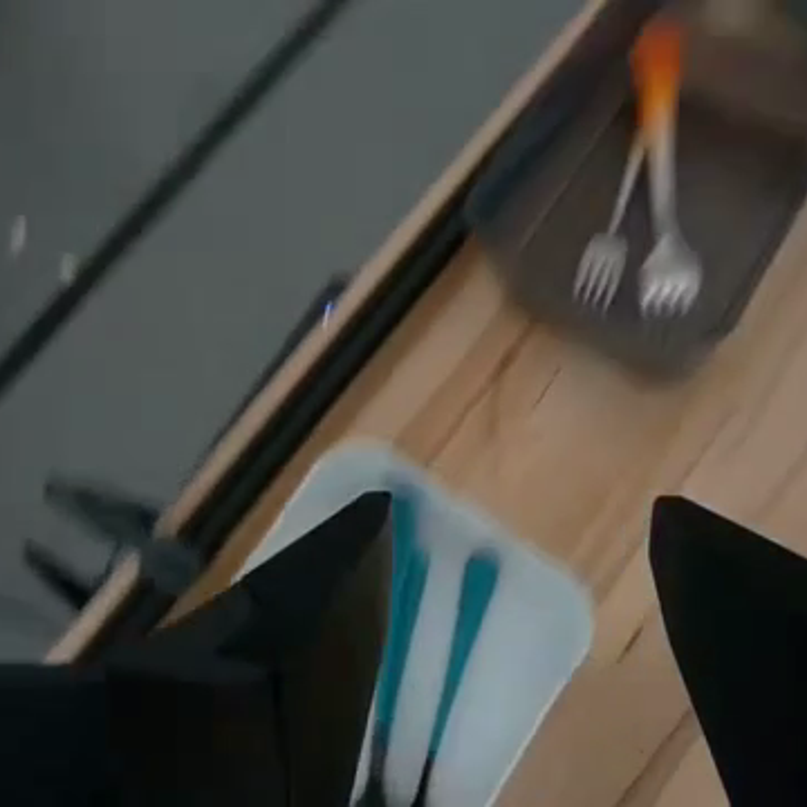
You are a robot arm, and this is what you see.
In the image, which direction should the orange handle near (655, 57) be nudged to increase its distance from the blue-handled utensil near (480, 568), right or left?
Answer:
Right.
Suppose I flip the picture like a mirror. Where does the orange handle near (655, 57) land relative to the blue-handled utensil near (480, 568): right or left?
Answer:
Left.
